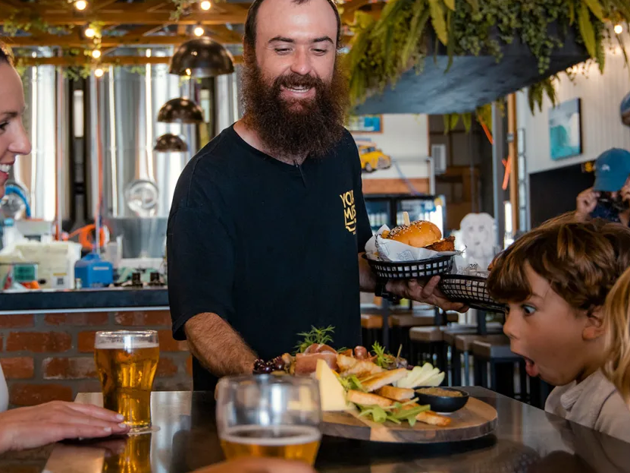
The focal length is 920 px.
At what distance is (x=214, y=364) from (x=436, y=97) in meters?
5.03

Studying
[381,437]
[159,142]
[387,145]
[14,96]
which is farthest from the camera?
[387,145]

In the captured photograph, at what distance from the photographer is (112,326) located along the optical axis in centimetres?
437

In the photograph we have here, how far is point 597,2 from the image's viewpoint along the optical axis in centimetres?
518

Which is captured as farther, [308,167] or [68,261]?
[68,261]

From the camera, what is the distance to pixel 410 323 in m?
7.46

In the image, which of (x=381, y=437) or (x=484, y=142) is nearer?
(x=381, y=437)

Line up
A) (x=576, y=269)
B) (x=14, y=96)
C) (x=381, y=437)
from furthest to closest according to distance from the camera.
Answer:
(x=576, y=269), (x=14, y=96), (x=381, y=437)

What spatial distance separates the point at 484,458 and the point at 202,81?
12009 mm

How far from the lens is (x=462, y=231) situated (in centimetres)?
571

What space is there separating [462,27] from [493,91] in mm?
1423

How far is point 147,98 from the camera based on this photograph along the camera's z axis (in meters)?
12.6

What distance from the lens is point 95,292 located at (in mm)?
4280

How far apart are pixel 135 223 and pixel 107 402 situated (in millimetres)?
11020

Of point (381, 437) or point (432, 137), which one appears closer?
point (381, 437)

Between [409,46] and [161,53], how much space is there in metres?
8.60

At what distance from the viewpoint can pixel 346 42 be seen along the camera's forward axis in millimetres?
7939

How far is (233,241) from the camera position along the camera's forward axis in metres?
2.14

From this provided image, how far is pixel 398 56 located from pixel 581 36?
101 cm

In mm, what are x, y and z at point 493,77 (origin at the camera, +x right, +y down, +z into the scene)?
(1119, -1003, 5883)

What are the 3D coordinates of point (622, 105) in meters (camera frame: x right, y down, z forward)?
(2.98, -1.28, 9.22)

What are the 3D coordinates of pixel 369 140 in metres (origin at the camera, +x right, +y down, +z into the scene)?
(0.85, -1.51, 14.60)

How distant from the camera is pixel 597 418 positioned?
6.12 feet
